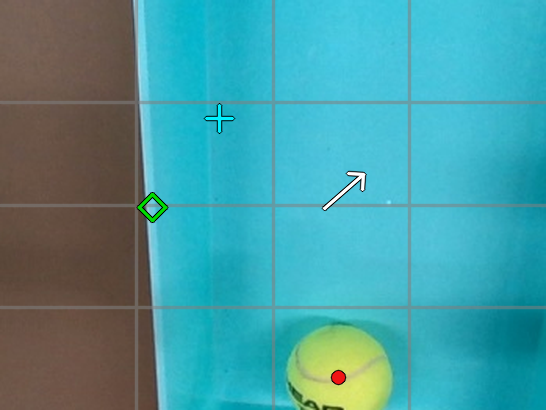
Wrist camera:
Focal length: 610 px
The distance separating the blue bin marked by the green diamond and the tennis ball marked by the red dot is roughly 15.3 cm.
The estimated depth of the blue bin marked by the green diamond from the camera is 28.9 cm.
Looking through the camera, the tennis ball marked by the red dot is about 35.1 cm away.
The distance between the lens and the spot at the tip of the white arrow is 37.3 cm.
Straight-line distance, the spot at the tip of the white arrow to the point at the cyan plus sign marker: 9.3 cm.
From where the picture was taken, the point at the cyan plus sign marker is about 37.2 cm away.
